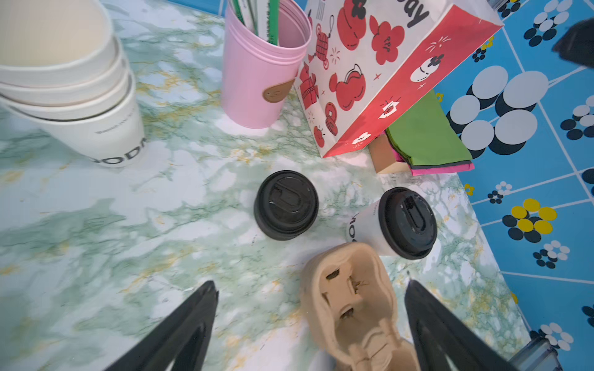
Could you estimate how far the black lid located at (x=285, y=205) is from the gripper's fingertips in each direction? Please give signed x, y, z in millimetres, where the axes are x right, y down, z forward. [-31, -9, 182]
